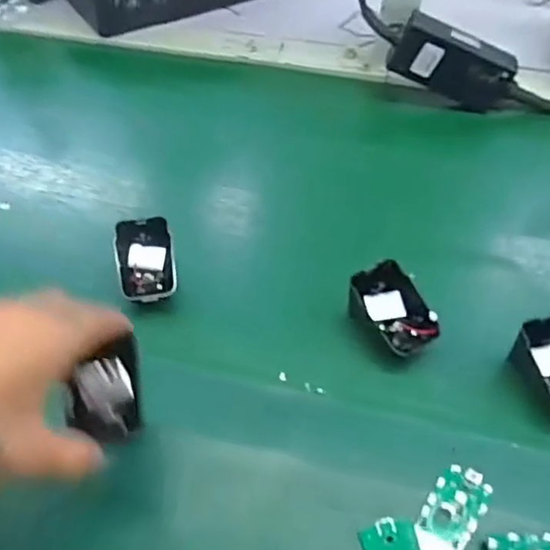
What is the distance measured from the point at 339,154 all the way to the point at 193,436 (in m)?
0.430

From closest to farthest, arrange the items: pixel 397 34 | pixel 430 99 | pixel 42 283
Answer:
pixel 42 283 < pixel 397 34 < pixel 430 99

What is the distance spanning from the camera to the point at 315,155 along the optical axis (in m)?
0.741

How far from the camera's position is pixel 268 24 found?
29.95 inches

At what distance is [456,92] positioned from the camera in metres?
0.666

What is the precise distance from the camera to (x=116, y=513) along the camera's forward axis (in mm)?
387

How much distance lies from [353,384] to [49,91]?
59.9cm

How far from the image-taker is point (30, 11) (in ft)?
2.581

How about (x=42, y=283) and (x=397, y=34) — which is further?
(x=397, y=34)

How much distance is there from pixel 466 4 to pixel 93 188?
1.843ft

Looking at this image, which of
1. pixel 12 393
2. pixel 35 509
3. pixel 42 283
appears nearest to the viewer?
pixel 12 393

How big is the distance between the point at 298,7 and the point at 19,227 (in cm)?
45.1

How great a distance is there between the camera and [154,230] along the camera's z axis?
0.490 meters

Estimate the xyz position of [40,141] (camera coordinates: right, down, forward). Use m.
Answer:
(-0.324, -0.181, 0.843)

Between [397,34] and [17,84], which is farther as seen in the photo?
[17,84]

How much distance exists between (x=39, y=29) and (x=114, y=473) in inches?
25.21

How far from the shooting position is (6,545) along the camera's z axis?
0.368 meters

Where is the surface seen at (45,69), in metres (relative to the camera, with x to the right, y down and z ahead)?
(-0.299, -0.263, 0.803)

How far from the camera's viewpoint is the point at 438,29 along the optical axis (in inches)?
24.77

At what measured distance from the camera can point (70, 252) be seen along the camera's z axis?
20.65 inches

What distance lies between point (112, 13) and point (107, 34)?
0.026 metres

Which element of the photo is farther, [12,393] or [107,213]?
[107,213]

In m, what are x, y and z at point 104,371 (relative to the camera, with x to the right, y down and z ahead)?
(-0.101, 0.058, 0.353)
